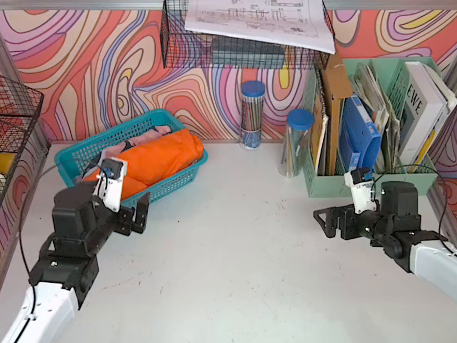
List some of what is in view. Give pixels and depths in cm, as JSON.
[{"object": "brown cardboard folder", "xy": [336, 77], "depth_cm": 90.3}, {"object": "white printed paper sheet", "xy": [285, 19], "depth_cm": 84.6}]
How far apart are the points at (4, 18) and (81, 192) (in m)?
0.611
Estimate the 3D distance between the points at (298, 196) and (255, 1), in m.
0.518
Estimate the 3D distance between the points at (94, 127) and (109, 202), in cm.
59.0
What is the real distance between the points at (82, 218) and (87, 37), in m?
0.594
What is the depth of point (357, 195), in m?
0.823
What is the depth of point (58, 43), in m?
1.004
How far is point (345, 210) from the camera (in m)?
0.806
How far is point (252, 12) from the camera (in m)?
0.853
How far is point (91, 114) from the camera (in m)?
1.180
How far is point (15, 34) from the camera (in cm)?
98.1
